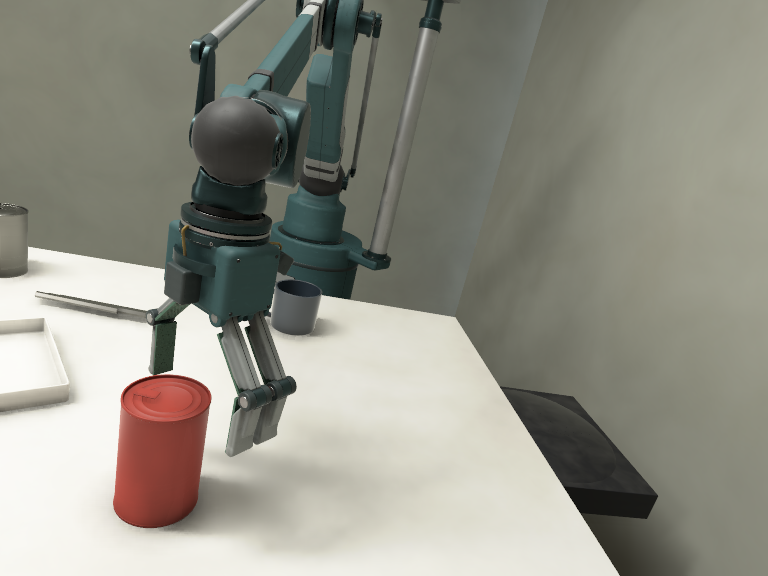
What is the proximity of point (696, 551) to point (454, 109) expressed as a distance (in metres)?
2.21

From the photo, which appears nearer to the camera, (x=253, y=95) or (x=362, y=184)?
(x=253, y=95)

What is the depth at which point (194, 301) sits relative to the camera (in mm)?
515

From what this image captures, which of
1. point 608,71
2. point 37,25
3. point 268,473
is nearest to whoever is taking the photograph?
point 268,473

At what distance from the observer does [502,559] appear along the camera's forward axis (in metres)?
0.64

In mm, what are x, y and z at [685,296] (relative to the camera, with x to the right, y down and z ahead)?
(743, 21, 1272)

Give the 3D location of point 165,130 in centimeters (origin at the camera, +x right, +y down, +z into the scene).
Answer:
(-108.4, -78.2, 256.2)

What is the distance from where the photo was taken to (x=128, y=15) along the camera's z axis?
7.780 feet

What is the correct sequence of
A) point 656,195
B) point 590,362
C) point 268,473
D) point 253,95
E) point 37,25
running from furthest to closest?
point 37,25, point 590,362, point 656,195, point 268,473, point 253,95

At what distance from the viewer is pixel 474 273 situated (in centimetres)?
268.8

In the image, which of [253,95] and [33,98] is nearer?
[253,95]

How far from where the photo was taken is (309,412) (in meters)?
0.84

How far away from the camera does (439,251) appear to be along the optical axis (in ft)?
9.75

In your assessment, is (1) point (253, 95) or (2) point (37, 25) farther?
(2) point (37, 25)

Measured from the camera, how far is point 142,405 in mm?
543

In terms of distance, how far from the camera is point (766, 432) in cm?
101.3

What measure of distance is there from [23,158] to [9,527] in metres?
2.58

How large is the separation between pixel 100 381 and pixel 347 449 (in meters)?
0.39

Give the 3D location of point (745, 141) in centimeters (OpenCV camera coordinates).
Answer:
(82.4, -33.4, 117.6)

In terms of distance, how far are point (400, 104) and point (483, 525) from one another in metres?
2.34

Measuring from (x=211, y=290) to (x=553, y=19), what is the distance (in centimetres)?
231.5

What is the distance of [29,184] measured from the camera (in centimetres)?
256.8

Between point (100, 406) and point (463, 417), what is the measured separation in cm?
58.5
